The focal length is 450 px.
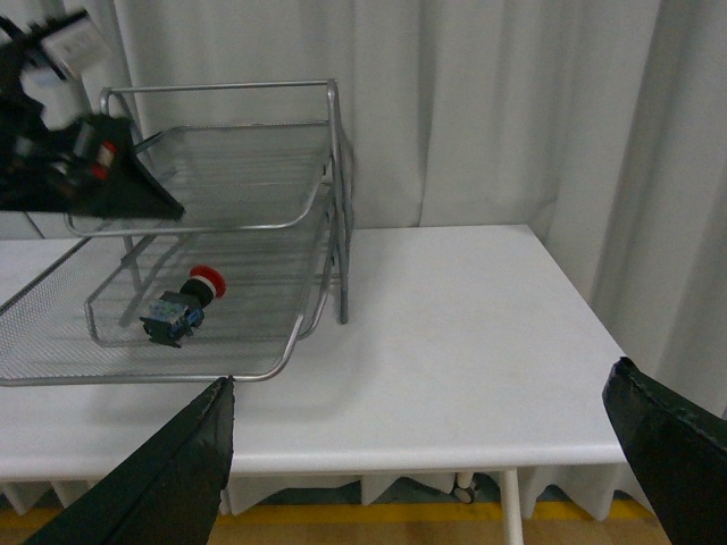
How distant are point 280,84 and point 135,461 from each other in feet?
1.820

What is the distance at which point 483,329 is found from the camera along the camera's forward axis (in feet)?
1.777

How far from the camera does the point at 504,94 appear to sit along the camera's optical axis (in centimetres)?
65.4

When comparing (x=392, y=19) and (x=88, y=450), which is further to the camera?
(x=392, y=19)

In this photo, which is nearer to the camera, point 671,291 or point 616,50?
point 616,50

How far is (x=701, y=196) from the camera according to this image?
0.660 meters

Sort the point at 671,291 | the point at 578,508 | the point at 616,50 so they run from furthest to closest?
the point at 578,508, the point at 671,291, the point at 616,50

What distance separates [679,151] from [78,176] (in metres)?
0.752

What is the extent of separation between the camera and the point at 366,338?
532 millimetres

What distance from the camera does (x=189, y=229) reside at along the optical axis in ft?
1.437

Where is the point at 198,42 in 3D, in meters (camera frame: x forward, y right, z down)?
(0.624, -0.231, -0.328)

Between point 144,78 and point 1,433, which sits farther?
point 144,78

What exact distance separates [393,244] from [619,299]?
42.9 cm

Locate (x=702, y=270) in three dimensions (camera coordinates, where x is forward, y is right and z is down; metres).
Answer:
(0.718, 0.543, -0.011)

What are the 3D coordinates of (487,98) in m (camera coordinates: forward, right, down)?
(0.657, 0.180, -0.262)

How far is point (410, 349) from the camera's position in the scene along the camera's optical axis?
51.4 cm

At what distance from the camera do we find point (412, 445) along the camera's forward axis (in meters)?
0.402

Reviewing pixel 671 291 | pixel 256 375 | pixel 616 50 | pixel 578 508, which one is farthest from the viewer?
pixel 578 508

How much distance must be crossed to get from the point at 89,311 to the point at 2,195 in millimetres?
217

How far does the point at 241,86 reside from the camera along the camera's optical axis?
1.818 feet

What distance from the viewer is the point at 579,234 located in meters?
0.706

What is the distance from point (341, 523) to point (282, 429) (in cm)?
72.1

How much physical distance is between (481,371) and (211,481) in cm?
42.8
